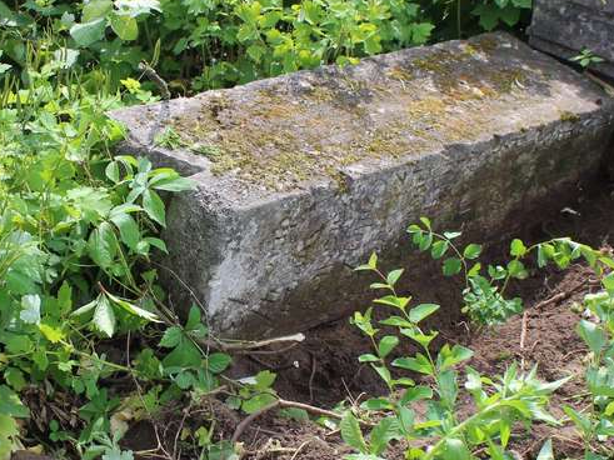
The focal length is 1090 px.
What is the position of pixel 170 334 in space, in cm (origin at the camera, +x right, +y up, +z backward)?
(-31, -24, -250)

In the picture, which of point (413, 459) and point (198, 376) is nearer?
point (413, 459)

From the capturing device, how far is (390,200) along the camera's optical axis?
9.26 feet

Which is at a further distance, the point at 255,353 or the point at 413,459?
the point at 255,353

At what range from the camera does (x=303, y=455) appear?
2.48m

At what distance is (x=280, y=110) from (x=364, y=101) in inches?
10.2

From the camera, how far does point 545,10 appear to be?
360 centimetres

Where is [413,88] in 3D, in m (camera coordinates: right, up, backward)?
(0.30, 0.40, -3.17)

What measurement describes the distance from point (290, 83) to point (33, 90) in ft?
2.37

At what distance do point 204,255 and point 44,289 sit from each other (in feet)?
1.24

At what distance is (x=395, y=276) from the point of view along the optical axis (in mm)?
2327

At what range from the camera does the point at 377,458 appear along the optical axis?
193cm

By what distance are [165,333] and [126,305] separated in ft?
0.51

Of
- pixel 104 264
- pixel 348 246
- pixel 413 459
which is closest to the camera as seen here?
pixel 413 459

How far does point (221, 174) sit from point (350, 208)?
34 cm

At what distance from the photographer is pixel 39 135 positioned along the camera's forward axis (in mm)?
2557

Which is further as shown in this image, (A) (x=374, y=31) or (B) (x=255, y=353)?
(A) (x=374, y=31)

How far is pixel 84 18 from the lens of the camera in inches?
125

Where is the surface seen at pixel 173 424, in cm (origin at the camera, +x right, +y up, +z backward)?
(-31, -44, -250)

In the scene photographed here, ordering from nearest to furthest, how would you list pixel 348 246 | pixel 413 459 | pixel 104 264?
pixel 413 459 < pixel 104 264 < pixel 348 246

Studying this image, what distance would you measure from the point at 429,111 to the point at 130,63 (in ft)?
2.94

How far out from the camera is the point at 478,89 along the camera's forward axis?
128 inches

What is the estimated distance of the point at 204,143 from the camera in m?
2.71
